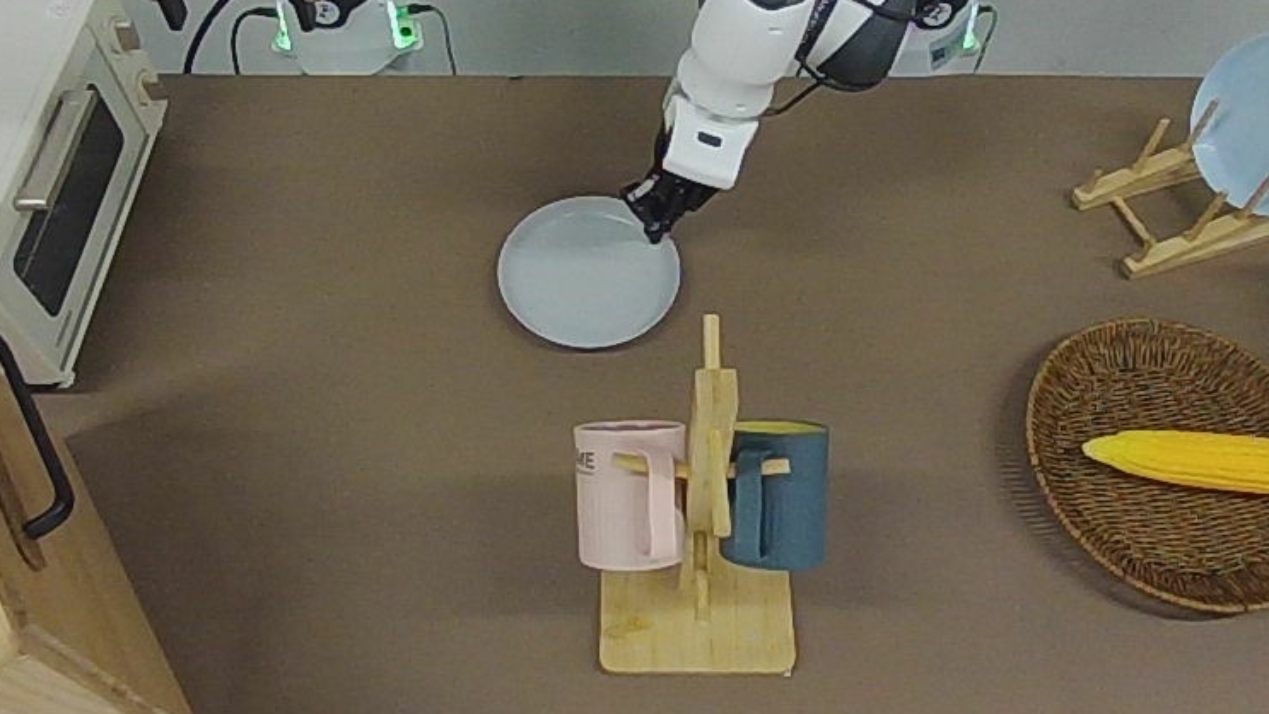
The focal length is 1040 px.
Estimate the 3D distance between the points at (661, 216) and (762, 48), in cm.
25.6
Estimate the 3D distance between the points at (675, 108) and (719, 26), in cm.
9.7
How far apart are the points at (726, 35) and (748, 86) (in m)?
0.053
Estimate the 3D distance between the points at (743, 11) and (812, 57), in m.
0.126
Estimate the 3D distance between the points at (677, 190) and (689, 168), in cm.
11.5
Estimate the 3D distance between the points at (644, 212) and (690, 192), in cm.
5.3
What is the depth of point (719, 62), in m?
0.866
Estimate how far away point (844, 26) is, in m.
0.903
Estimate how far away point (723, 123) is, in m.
0.914
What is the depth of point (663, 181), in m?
1.001
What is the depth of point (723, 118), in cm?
90.9
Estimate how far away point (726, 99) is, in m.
0.897
